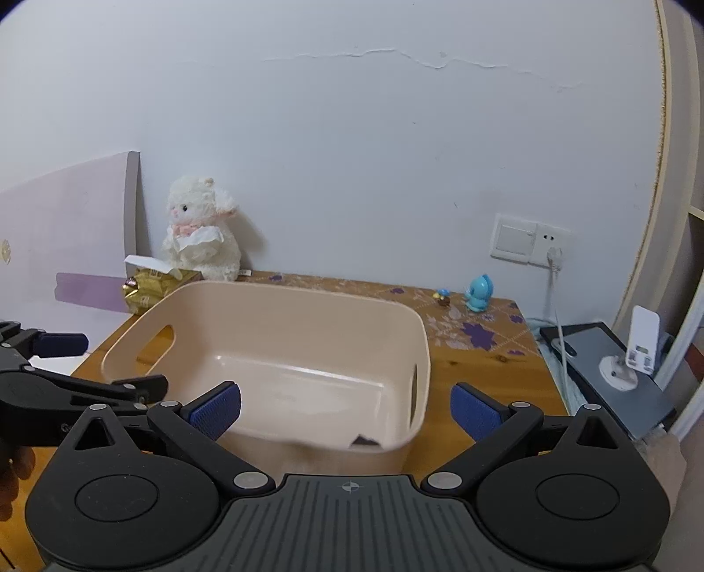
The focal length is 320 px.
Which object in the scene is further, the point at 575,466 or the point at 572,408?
the point at 572,408

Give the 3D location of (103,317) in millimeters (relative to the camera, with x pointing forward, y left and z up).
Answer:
(683, 638, -20)

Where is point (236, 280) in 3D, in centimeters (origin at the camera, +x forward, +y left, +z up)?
(64.6, 23.0, 6.1)

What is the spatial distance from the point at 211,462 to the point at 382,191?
58.1cm

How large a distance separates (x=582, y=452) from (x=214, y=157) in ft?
2.307

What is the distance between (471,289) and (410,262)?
13.3cm

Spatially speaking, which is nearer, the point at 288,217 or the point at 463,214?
the point at 463,214

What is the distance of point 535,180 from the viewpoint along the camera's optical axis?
0.517 meters

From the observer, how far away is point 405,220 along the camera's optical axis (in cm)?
59.9

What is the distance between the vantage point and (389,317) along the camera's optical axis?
1.200 feet

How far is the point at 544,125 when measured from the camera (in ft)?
1.506

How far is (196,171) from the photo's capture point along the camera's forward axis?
59.4 cm

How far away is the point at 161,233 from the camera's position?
67.9cm

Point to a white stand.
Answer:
[642,334]

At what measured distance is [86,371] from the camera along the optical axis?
1.243 feet

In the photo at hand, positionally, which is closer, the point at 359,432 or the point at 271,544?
the point at 271,544

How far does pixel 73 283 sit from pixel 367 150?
32.29 inches

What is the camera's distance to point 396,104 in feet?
1.617
